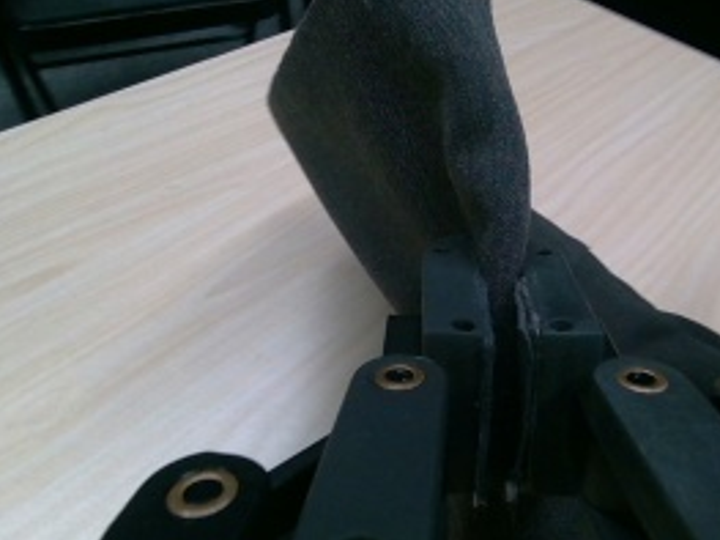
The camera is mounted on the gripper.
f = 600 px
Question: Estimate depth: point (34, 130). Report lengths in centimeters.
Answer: 35.4 cm.

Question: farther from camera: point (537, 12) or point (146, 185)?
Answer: Point (537, 12).

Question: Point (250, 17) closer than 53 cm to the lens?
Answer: No.

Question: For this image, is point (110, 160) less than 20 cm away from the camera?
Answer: No.

